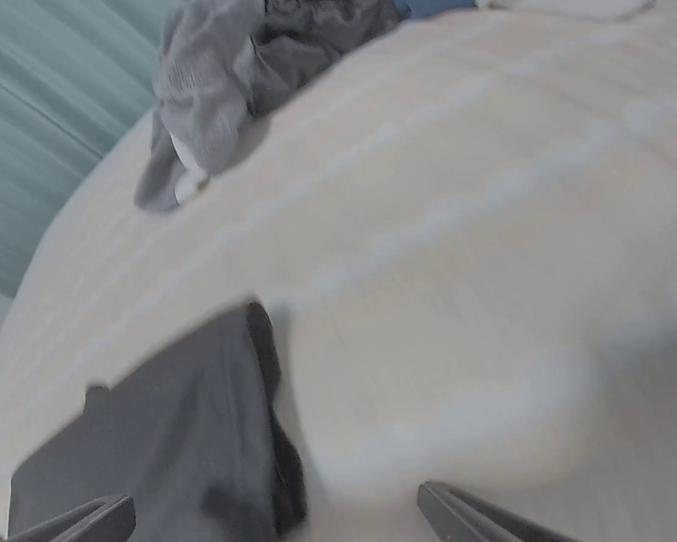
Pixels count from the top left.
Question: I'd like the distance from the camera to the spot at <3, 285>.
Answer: approximately 154.9 cm

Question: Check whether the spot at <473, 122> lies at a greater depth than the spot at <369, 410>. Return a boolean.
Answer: true

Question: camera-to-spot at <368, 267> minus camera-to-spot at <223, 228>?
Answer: approximately -7.2 cm

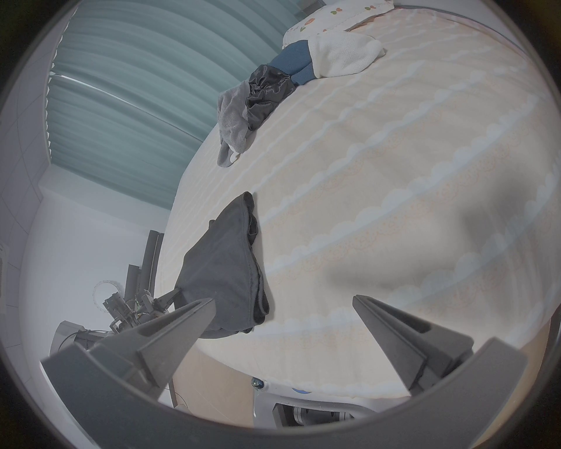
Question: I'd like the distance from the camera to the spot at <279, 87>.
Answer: approximately 30.6 cm

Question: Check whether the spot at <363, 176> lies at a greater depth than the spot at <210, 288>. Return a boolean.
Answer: false

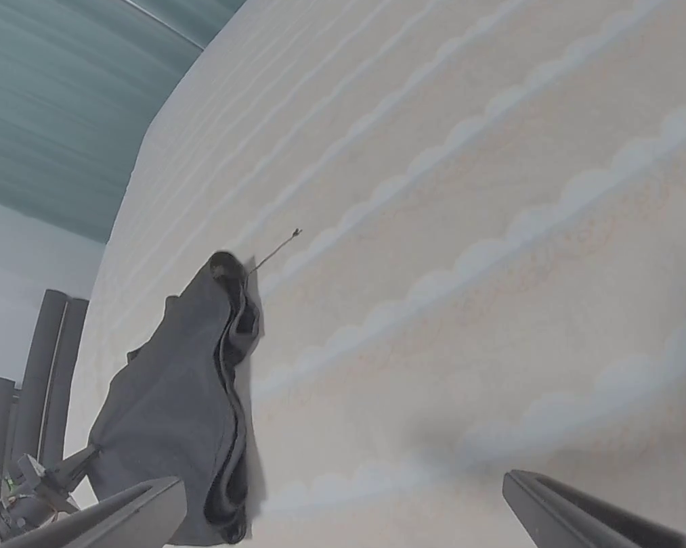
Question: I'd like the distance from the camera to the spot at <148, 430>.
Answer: approximately 28.2 cm

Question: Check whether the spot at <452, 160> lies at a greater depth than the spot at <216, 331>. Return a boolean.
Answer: false

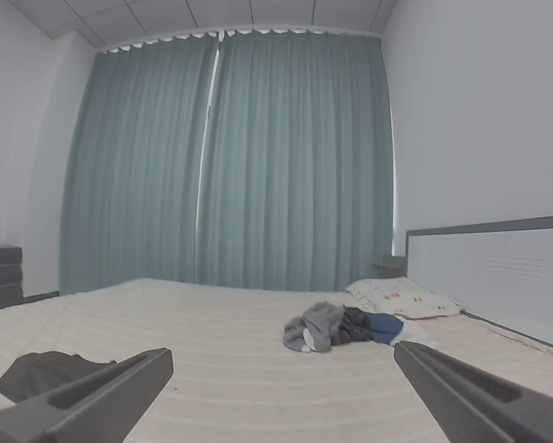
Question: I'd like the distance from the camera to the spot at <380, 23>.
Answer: approximately 192.7 cm

